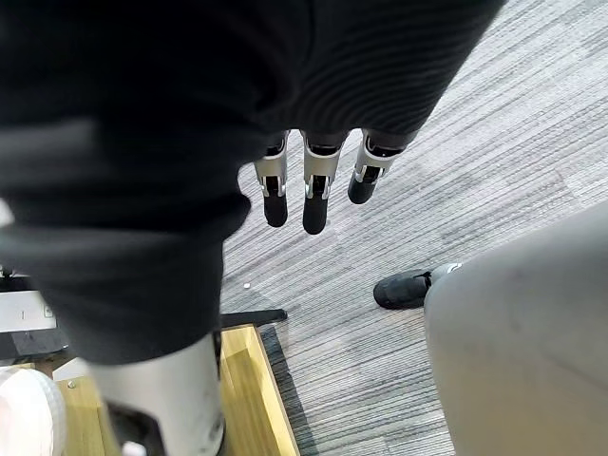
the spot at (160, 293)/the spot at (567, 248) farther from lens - The spot at (567, 248)
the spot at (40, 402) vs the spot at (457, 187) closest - The spot at (40, 402)
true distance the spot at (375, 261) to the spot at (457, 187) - 8.0 in
